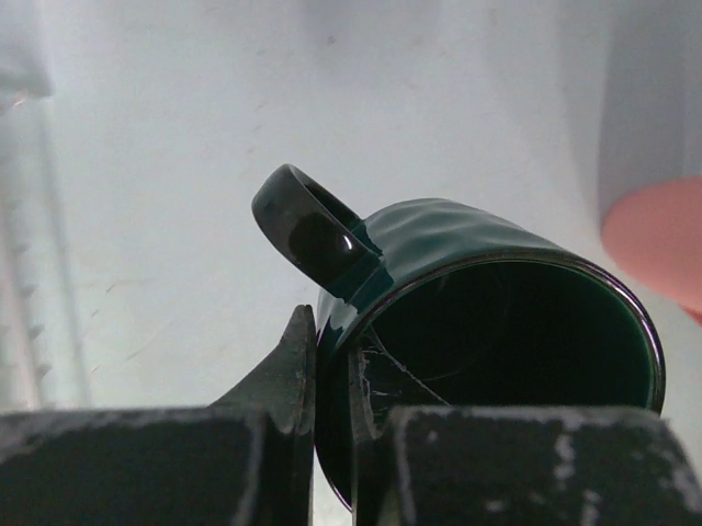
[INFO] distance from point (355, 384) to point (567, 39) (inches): 12.3
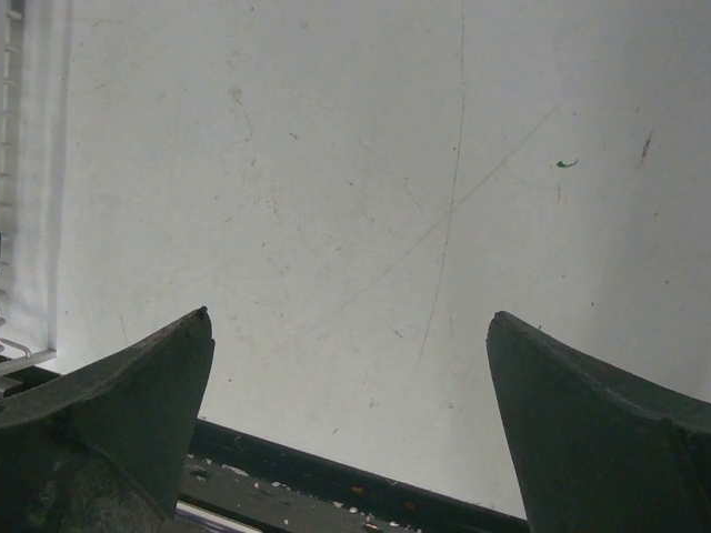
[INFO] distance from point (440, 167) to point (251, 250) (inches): 6.1
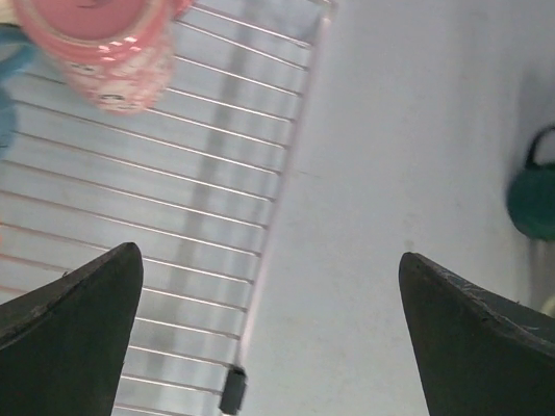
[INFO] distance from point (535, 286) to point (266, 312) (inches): 11.7
